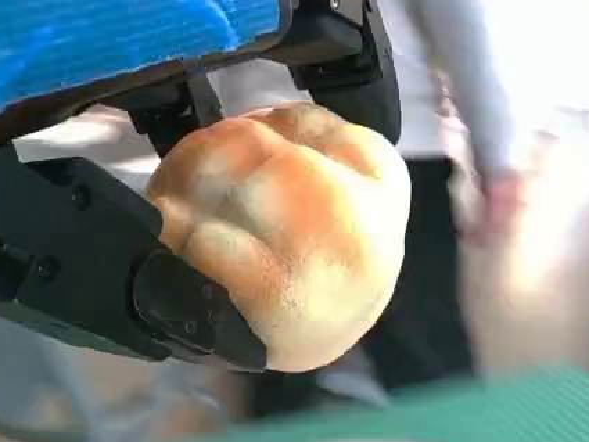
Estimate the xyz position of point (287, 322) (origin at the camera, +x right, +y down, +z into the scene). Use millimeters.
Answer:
(-2, 23, 124)

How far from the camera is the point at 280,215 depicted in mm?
122

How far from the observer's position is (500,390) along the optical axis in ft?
1.570

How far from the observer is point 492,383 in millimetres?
491

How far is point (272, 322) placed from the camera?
0.123 m

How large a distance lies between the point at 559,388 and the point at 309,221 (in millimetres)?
446

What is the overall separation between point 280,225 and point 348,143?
1.15 inches

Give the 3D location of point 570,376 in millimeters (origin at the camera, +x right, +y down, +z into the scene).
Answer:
(250, 140, 498)

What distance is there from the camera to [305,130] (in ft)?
0.452

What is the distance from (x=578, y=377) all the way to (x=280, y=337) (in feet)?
1.526

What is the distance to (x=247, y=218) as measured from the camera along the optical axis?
123mm

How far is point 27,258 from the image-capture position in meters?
0.075

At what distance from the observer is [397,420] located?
44.4 centimetres

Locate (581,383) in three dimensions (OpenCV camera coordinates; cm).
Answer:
(25.3, 14.3, 48.5)

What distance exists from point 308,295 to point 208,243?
2.5 cm

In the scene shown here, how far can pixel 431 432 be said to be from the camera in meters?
0.426
